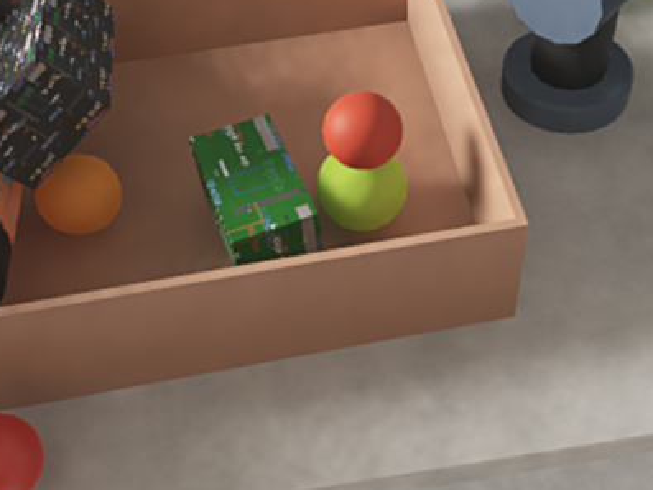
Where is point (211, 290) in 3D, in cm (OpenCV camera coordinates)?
(-8.1, 3.2, 64.9)

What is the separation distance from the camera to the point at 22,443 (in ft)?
2.13

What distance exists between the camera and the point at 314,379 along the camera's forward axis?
72.1 centimetres

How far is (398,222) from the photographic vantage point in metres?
0.81

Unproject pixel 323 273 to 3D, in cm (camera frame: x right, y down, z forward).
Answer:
(-0.2, 2.1, 65.4)

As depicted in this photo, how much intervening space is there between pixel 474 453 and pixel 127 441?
0.26 metres

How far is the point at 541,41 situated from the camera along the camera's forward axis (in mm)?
830

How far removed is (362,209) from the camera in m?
0.76

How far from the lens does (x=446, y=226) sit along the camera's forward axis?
2.628 ft

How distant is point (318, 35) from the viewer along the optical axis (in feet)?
3.21

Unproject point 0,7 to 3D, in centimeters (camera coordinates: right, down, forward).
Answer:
(-28.2, -20.7, 81.3)

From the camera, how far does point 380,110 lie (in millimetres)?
701

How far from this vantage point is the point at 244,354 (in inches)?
28.32
